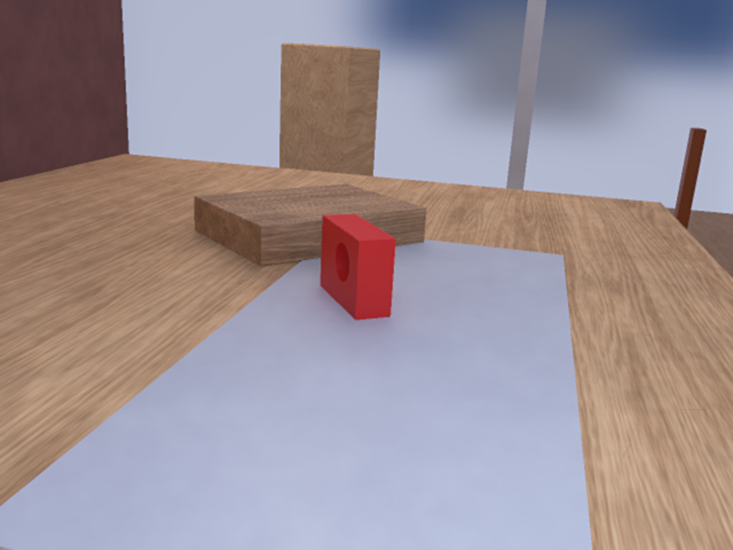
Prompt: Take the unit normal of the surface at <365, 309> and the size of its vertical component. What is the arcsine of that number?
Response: Around 0 degrees.

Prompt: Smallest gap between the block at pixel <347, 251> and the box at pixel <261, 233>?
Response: Around 8 cm.

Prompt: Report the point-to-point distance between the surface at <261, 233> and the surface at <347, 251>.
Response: Around 14 cm.

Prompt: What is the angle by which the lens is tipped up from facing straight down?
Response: Around 72 degrees.

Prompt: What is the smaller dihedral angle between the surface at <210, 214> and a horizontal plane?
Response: Around 90 degrees.

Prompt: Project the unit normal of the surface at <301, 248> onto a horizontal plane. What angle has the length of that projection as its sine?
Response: Around 90 degrees.

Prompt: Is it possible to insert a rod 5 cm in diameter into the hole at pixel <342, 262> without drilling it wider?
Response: No.

